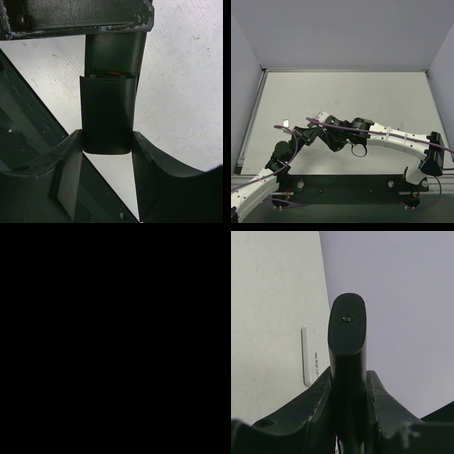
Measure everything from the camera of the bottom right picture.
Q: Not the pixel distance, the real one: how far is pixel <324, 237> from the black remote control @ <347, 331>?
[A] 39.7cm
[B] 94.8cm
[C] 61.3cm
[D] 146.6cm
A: B
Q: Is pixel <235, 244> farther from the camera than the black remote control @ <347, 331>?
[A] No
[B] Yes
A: B
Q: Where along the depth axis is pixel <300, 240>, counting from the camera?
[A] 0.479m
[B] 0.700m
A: B
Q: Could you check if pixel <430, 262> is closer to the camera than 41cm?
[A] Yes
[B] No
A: B
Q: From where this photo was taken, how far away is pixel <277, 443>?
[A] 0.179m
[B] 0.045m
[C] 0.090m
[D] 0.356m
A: B
